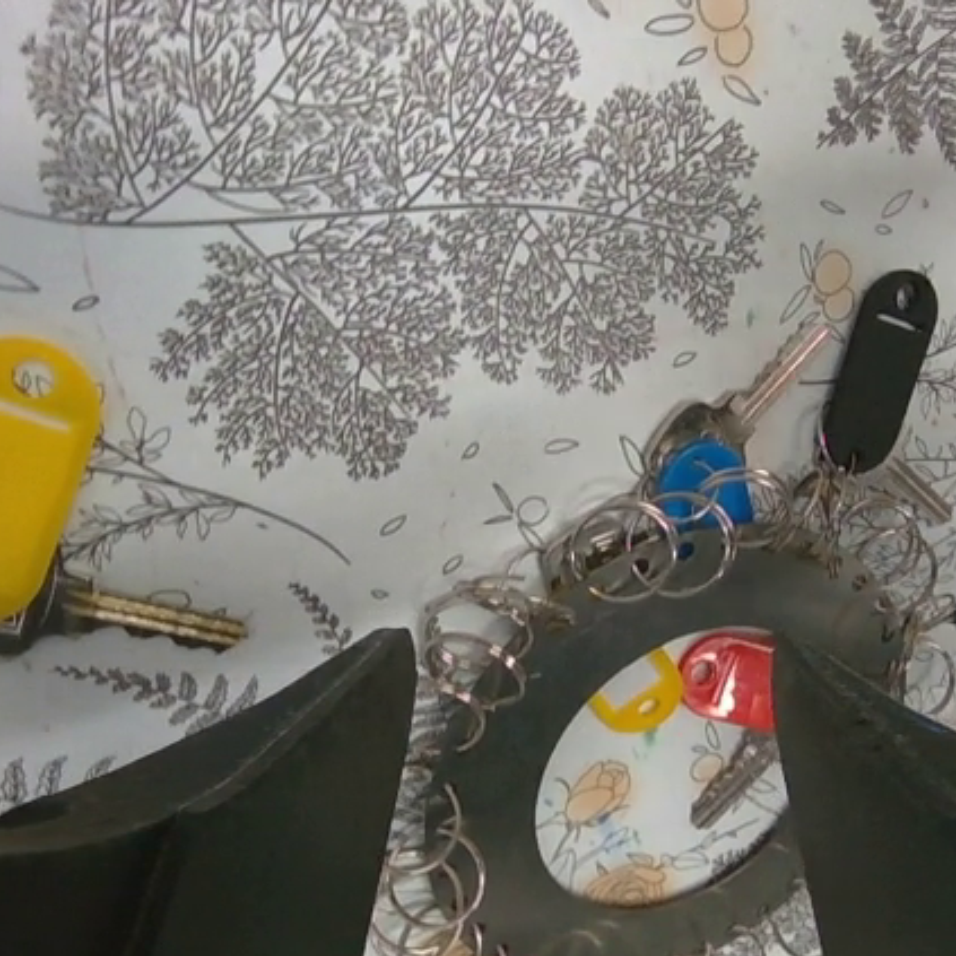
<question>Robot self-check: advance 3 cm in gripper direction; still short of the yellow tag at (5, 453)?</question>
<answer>No.</answer>
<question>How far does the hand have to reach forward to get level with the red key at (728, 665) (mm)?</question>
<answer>Looks like 39 mm.</answer>
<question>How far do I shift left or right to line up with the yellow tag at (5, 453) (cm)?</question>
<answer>9.4 cm to the left to line up with the yellow tag at (5, 453).</answer>
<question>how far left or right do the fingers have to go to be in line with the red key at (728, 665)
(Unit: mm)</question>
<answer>34 mm to the right to line up with the red key at (728, 665).</answer>
